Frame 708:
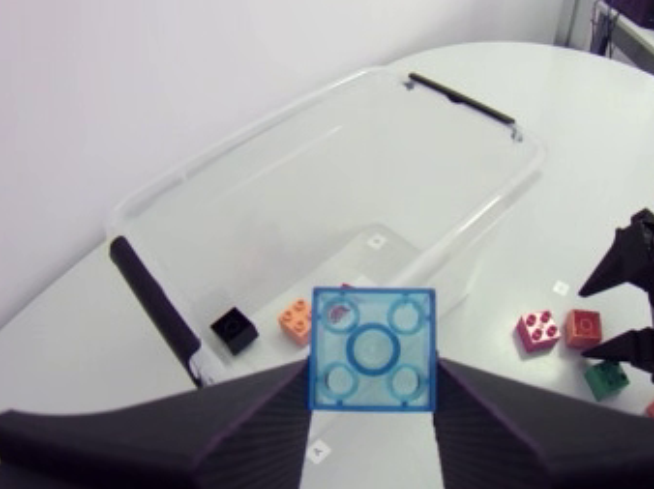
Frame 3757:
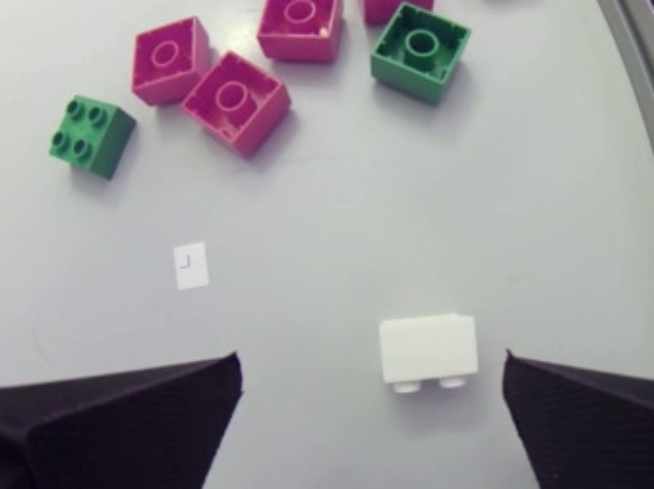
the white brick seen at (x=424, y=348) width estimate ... 21 mm
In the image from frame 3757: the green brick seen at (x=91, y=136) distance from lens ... 162 mm
